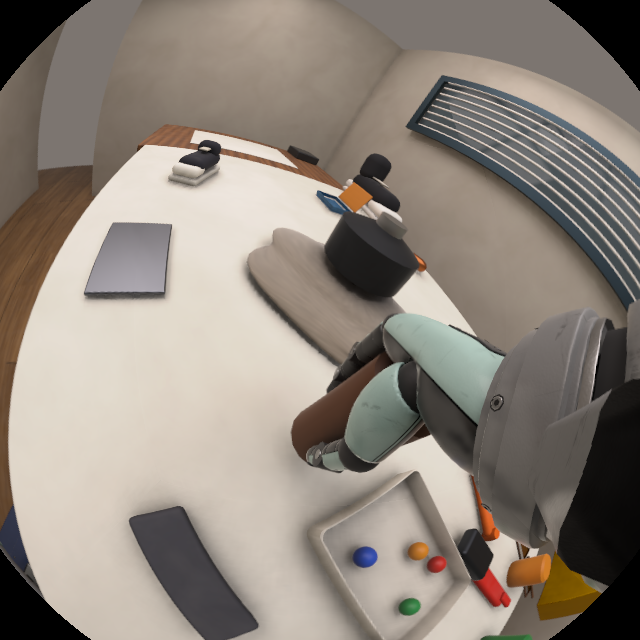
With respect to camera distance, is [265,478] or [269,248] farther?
[269,248]

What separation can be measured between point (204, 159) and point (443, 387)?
28.08 inches

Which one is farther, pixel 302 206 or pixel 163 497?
pixel 302 206

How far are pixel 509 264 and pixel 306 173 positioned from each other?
1.183 meters

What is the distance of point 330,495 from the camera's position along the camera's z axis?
7.95 inches

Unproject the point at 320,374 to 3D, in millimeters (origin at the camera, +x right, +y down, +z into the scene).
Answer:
(1, 72, 307)

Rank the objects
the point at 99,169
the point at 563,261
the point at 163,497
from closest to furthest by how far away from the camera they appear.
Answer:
the point at 163,497, the point at 563,261, the point at 99,169

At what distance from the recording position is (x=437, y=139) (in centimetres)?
107.4

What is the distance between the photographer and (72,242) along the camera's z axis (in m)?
0.218

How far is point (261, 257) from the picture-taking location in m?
0.376

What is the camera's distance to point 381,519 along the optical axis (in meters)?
0.197

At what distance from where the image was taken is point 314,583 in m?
0.124

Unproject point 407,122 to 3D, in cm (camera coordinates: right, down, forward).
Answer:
(67.3, -151.8, 128.8)

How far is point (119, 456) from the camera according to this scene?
0.431ft

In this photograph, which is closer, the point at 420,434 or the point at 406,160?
the point at 420,434

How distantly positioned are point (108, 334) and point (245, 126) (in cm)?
213.2

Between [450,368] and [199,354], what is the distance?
25.2 centimetres

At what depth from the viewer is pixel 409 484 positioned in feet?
0.772

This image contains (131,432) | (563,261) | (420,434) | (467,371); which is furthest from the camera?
(563,261)

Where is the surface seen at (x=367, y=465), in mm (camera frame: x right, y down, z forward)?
(22, 67, 93)

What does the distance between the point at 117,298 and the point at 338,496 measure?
352mm

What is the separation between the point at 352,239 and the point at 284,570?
42.7 centimetres

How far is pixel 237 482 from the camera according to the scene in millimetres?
174
